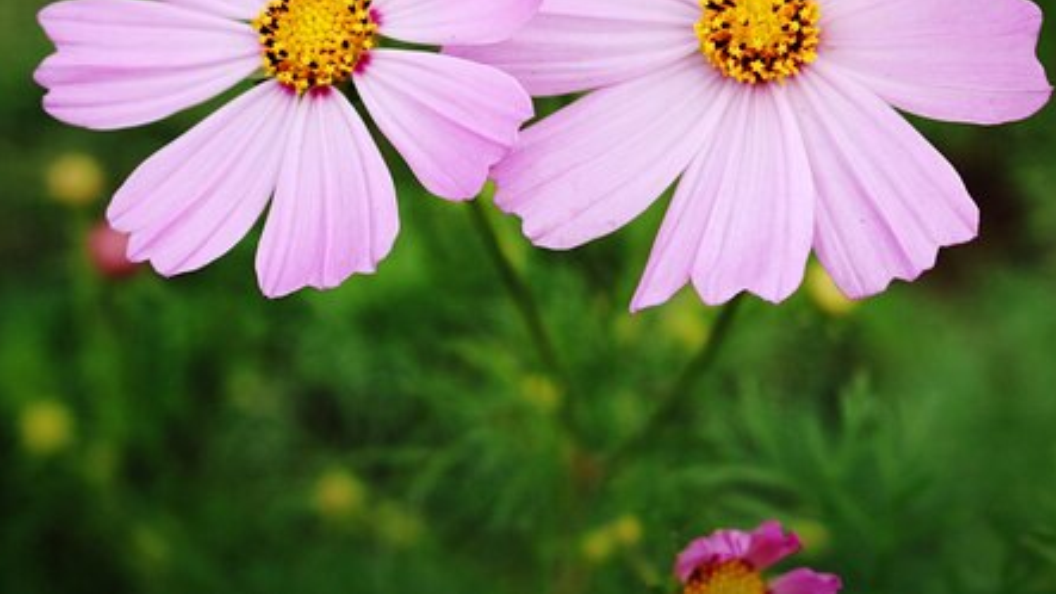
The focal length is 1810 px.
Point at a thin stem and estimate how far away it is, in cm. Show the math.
Position in the image: (520, 294)
Endpoints: (473, 201), (568, 399)
Span in pixels = sqrt((568 - 473)**2 + (399 - 201)**2) = 220 px
Actual span ~ 2.8 cm
Distance from the camera = focal length * actual span / span in pixels = 1810 * 2.8 / 220 = 23.0 cm
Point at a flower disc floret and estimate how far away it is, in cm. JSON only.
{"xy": [759, 20], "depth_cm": 21.7}
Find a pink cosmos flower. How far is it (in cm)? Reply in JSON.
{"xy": [763, 17], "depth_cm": 21.7}
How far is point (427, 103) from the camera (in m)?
0.208
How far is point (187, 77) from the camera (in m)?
0.223
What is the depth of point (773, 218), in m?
0.210
